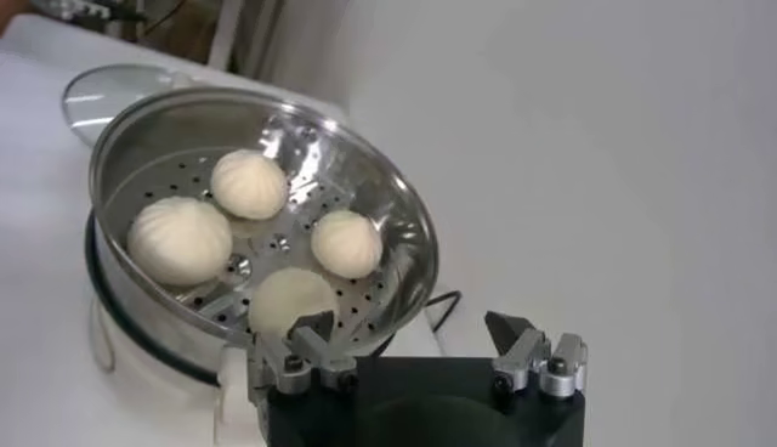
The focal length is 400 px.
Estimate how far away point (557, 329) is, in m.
0.438
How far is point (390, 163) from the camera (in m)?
0.460
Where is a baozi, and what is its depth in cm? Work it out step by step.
Position in the image: (249, 184)
Edge pixels: (216, 165), (283, 205)
Span in the image = √((283 - 216)² + (205 - 165)²) = 78 px
Real span ≈ 7.4 cm
Depth = focal length · real span / span in the image = 400 · 7.4 / 78 = 37.9 cm
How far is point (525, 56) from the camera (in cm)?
52.0
